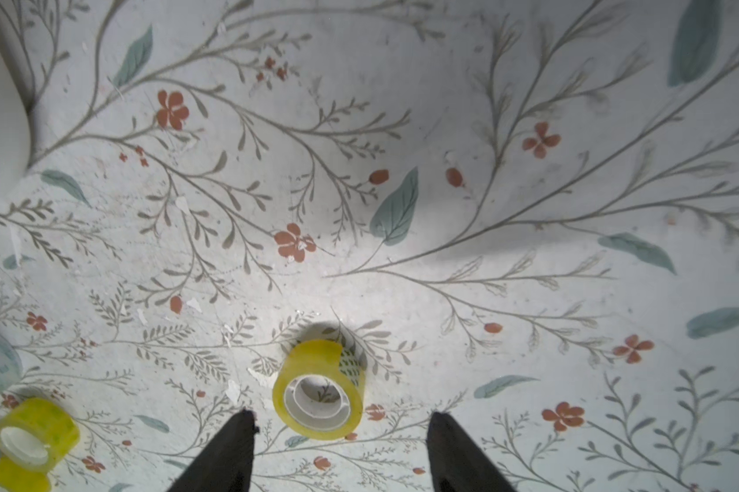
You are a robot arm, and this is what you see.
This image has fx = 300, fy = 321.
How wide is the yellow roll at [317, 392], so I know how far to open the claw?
About 4.6cm.
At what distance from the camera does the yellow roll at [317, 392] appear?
About 17.6cm.
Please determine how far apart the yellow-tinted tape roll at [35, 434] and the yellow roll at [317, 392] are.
About 19.9cm.
